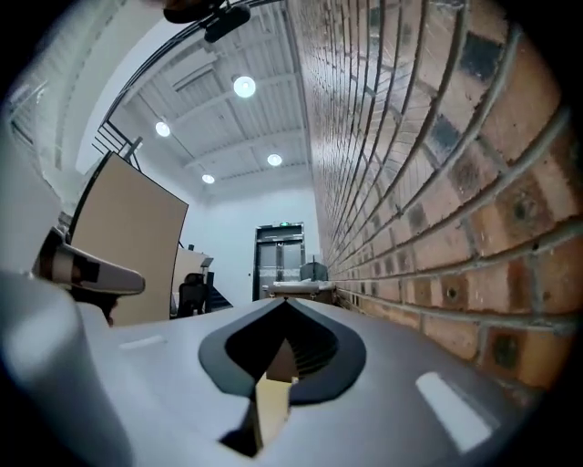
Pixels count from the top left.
- In the actual world, the surface at x=406, y=265 is how far from the surface at x=175, y=209?
Options: 12.2 meters | 1.6 meters | 6.2 meters | 3.2 meters
- 1.6 meters
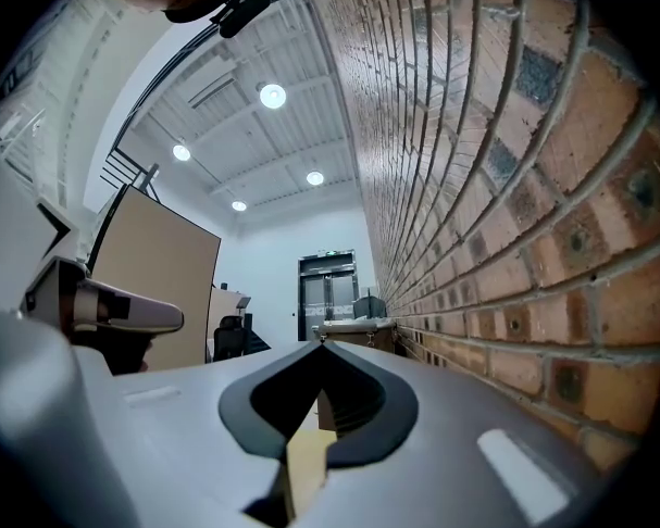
- In the actual world, the surface at x=325, y=259 is how far from the surface at x=415, y=349?
Options: 21.5 meters | 9.8 meters | 4.5 meters | 47.2 meters
- 4.5 meters
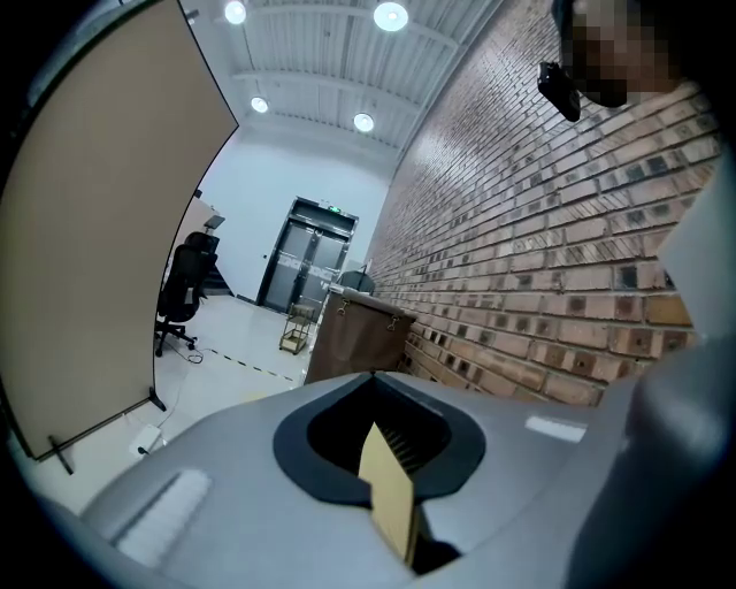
- In the actual world, the surface at x=421, y=203 is how far from the surface at x=244, y=336?
Options: 2.6 meters | 4.2 meters | 1.6 meters
- 2.6 meters
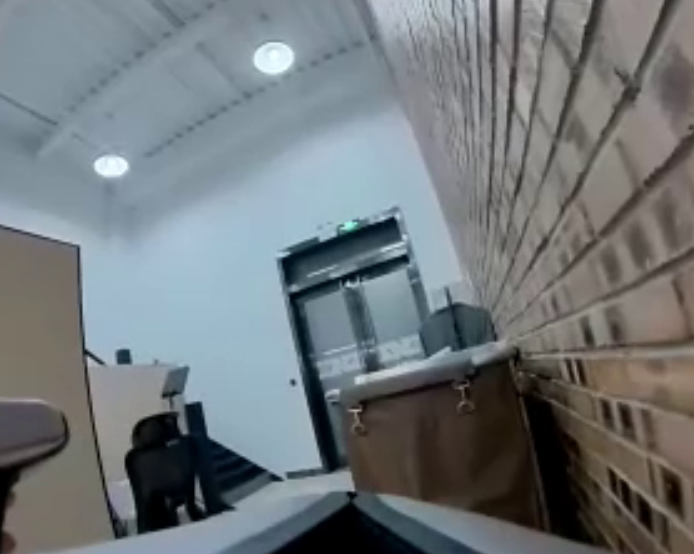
- In the actual world, the surface at x=630, y=73 is how far from the surface at x=183, y=81?
Options: 25.3 meters | 12.5 meters | 51.0 meters | 6.2 meters
- 6.2 meters
